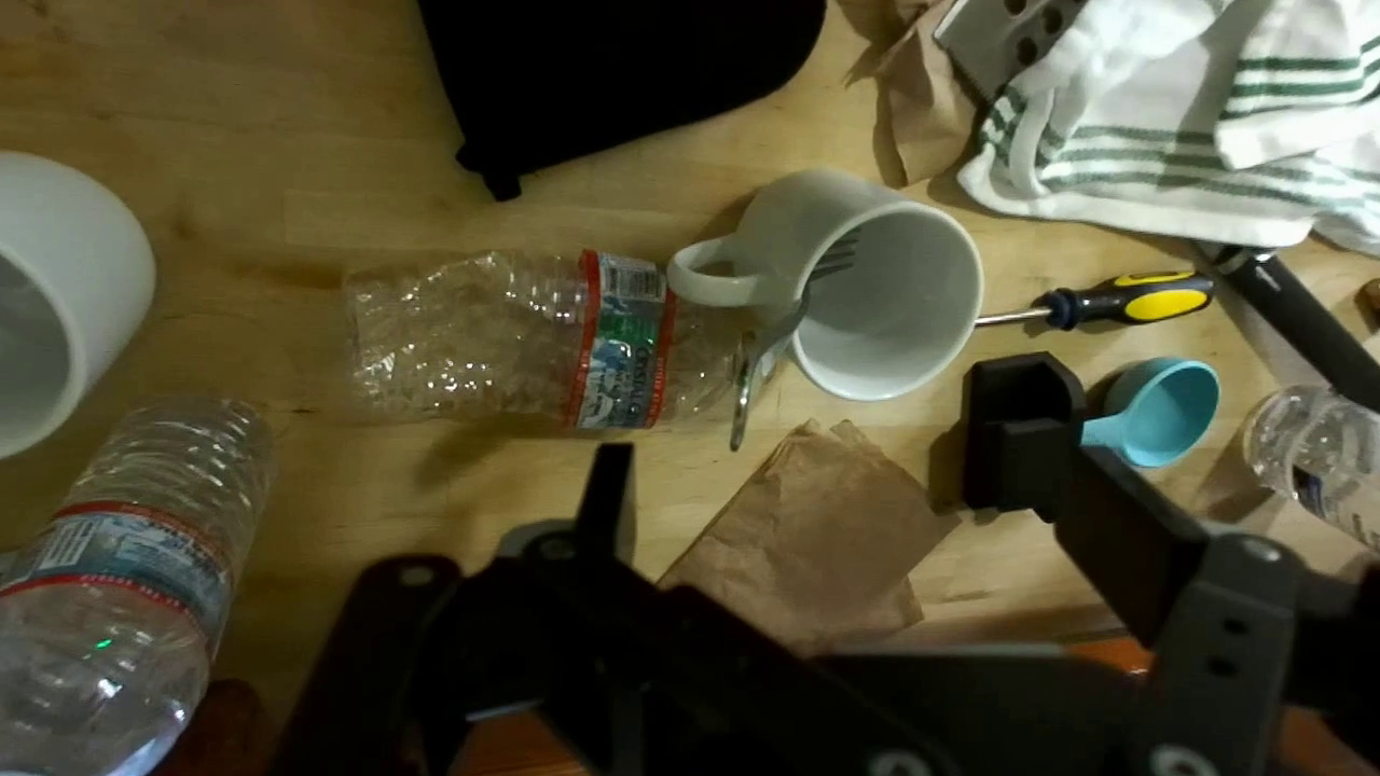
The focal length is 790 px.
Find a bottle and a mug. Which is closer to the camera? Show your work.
Bottle: pixel (116, 589), depth ≈ 22.9 cm
Mug: pixel (884, 332), depth ≈ 35.3 cm
Compare the depths: 22.9 < 35.3
Answer: bottle
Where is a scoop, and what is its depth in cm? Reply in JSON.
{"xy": [1167, 391], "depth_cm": 48.7}
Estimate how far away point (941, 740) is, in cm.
8.2
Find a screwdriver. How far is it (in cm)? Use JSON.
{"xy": [1147, 298], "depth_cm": 43.3}
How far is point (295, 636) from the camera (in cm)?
41.0
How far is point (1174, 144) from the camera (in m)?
0.41
